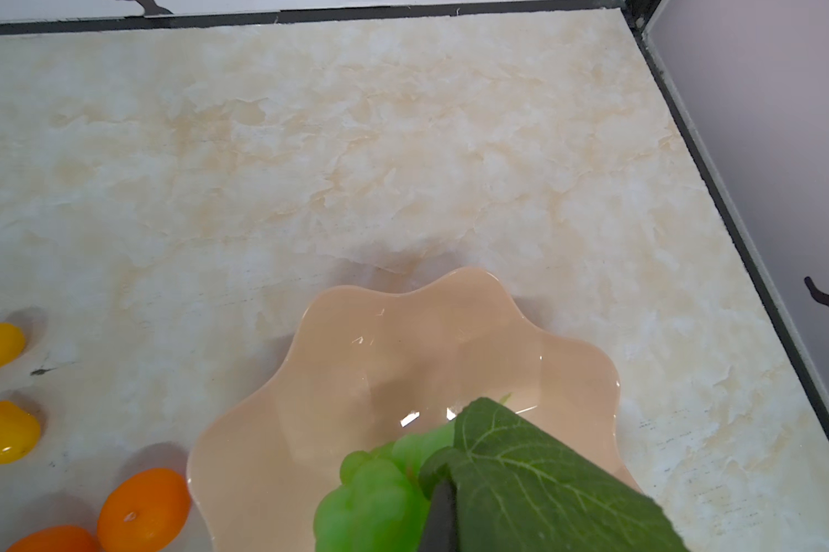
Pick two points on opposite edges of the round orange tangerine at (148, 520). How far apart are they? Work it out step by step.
Physical span ≈ 4.3 cm
Opposite edges: (123, 483), (165, 546)
Apparent span = √((165 - 123)² + (546 - 483)²) = 76 px
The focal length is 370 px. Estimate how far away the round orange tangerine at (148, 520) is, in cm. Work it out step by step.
Distance from the camera = focal length × physical span / apparent span = 370 × 4.3 / 76 = 20.9 cm
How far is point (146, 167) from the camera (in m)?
0.31
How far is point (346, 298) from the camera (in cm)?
23.0
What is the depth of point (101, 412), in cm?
24.9
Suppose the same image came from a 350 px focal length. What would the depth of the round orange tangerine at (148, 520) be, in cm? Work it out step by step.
Distance from the camera = focal length × physical span / apparent span = 350 × 4.3 / 76 = 19.8 cm
